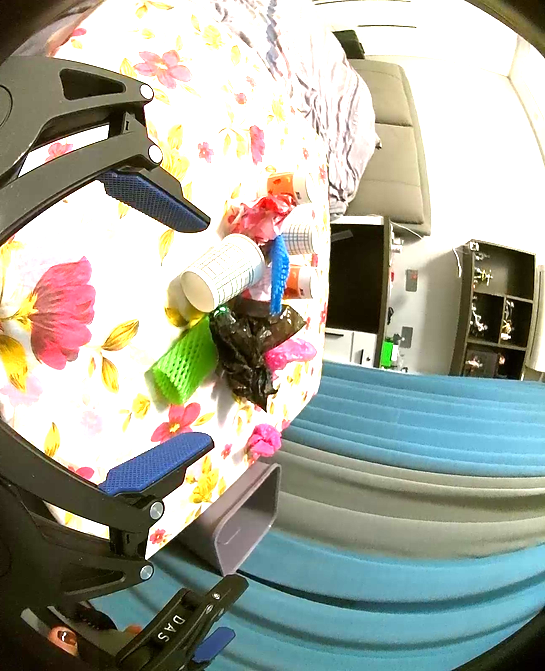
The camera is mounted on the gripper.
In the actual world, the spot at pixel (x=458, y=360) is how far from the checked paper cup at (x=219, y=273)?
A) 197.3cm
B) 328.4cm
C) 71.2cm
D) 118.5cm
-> A
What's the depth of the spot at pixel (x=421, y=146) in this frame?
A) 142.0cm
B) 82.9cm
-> A
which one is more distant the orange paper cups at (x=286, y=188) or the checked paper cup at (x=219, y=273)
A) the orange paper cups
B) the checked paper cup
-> A
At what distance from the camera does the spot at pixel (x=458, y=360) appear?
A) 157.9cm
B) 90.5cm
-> A
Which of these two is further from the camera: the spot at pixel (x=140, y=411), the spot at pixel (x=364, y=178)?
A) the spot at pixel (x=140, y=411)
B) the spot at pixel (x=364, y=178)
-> B
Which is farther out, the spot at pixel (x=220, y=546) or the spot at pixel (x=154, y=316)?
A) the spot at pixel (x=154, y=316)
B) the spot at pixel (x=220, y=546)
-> B
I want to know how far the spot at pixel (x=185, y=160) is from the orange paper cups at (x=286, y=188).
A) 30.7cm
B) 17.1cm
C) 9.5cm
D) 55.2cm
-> B
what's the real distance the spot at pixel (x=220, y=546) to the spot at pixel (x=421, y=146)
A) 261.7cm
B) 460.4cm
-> A
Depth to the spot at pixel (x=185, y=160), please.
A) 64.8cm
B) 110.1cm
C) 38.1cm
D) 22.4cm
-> D
